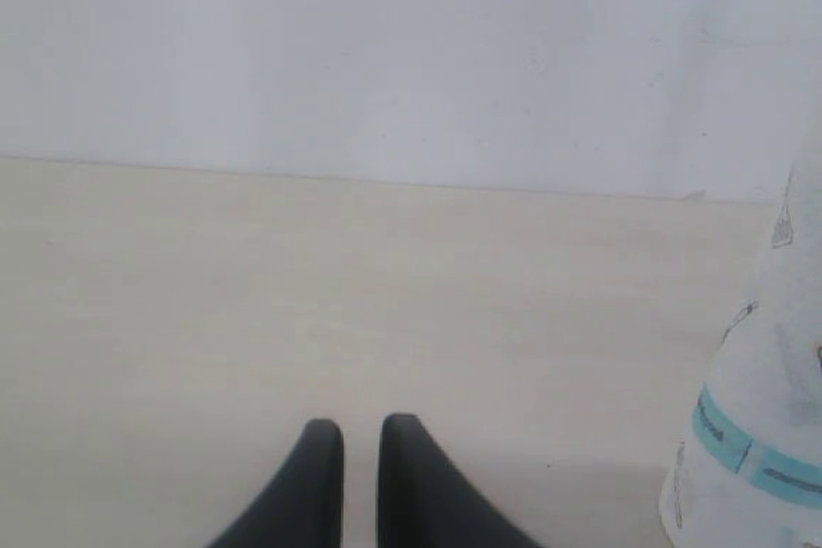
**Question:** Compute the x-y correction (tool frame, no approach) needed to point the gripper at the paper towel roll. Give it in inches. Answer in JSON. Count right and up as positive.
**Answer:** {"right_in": 6.2, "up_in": -4.3}

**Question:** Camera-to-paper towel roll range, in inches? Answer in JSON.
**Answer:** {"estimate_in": 11.8}

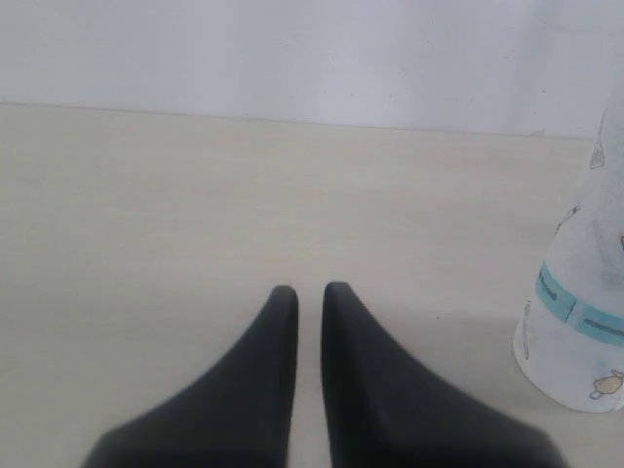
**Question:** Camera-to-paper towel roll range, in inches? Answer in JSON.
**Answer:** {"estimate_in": 11.8}

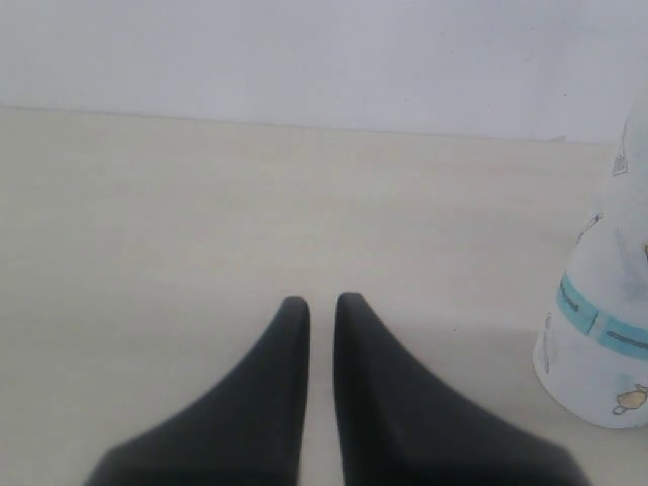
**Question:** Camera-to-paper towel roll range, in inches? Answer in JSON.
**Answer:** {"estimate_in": 11.8}

